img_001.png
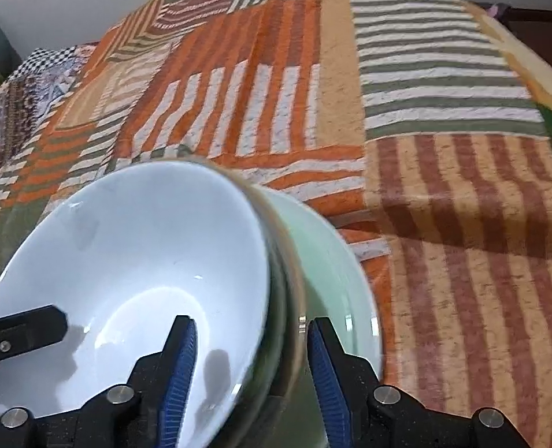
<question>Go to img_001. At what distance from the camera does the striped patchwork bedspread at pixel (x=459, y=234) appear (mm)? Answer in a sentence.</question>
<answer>The z-distance from the camera to the striped patchwork bedspread at pixel (x=459, y=234) is 169 mm.</answer>
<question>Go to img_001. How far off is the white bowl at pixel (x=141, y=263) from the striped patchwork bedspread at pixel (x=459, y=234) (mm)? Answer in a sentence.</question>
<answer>The distance separating the striped patchwork bedspread at pixel (x=459, y=234) and the white bowl at pixel (x=141, y=263) is roughly 160 mm.</answer>
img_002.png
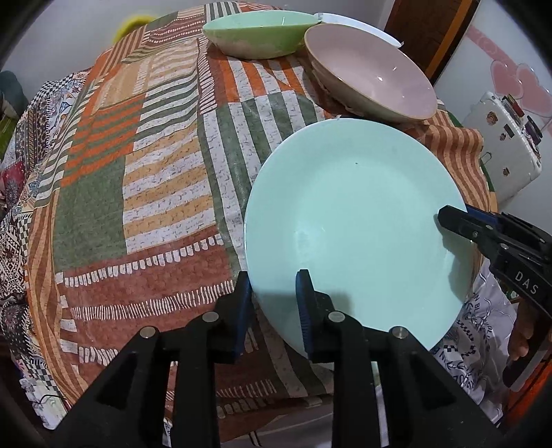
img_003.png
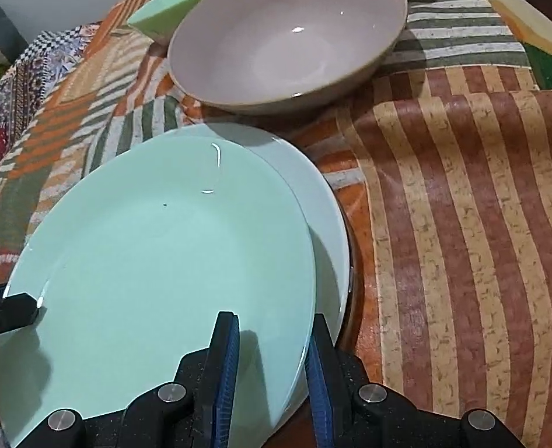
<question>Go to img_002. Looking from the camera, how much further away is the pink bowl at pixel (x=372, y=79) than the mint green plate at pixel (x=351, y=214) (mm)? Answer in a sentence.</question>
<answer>Behind the mint green plate at pixel (x=351, y=214), at a greater camera distance, sits the pink bowl at pixel (x=372, y=79), by 55 mm.</answer>
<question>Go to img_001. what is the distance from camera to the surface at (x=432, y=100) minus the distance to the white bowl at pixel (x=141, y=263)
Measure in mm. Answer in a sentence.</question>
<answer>How much farther the surface at (x=432, y=100) is than the white bowl at pixel (x=141, y=263) from the camera: 58 mm.</answer>
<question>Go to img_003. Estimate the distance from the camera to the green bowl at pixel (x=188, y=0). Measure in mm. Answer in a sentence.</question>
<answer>From where the picture was taken, the green bowl at pixel (x=188, y=0) is about 235 mm away.</answer>
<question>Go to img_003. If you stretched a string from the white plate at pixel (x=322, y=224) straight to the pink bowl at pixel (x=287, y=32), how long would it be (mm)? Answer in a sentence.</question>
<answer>From the white plate at pixel (x=322, y=224) to the pink bowl at pixel (x=287, y=32) it is 173 mm.</answer>
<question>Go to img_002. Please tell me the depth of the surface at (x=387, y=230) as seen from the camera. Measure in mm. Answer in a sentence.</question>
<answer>The depth at the surface at (x=387, y=230) is 143 mm.</answer>
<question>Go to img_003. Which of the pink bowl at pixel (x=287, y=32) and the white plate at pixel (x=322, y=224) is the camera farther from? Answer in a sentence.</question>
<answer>Of the pink bowl at pixel (x=287, y=32) and the white plate at pixel (x=322, y=224), the more remote from the camera is the pink bowl.</answer>
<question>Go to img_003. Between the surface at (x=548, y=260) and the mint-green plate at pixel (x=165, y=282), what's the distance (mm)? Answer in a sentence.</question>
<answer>In the real scene, the surface at (x=548, y=260) and the mint-green plate at pixel (x=165, y=282) are separated by 175 mm, point to point.</answer>
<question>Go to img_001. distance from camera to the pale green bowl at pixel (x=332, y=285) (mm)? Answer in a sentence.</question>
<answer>Seen from the camera, the pale green bowl at pixel (x=332, y=285) lies at a depth of 158 mm.</answer>
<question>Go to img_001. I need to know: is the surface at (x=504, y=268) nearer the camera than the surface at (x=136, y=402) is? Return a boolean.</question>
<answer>False</answer>
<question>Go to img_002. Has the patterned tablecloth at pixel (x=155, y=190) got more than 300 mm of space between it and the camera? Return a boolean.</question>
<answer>False</answer>
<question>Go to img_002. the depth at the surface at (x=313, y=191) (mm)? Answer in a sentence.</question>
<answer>Looking through the camera, the surface at (x=313, y=191) is about 143 mm away.</answer>
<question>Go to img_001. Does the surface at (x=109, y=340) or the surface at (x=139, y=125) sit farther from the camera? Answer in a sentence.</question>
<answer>Between the surface at (x=109, y=340) and the surface at (x=139, y=125), the object deeper in the scene is the surface at (x=139, y=125).</answer>
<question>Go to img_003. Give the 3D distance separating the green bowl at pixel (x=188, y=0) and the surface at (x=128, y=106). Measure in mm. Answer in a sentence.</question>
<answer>A string stretched from the green bowl at pixel (x=188, y=0) to the surface at (x=128, y=106) would measure 99 mm.</answer>
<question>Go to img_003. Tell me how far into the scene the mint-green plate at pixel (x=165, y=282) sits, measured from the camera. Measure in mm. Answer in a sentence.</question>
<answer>The camera is separated from the mint-green plate at pixel (x=165, y=282) by 151 mm.</answer>
